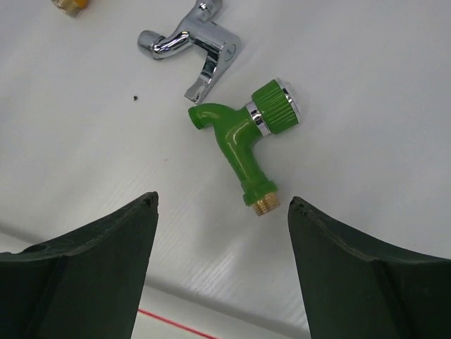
In top-left-origin pixel coordinates, is the y of the green faucet at x=271, y=112 minus the y of the silver faucet at x=196, y=30 negative or positive?
Positive
Would a rightward swipe starting at the green faucet at x=271, y=112, as seen by the camera, head toward the silver faucet at x=196, y=30?
No
With x counting up from the image's left edge, would assigning the silver faucet at x=196, y=30's x to the green faucet at x=271, y=112 by mistake give an x that is too large or too small?
Too small
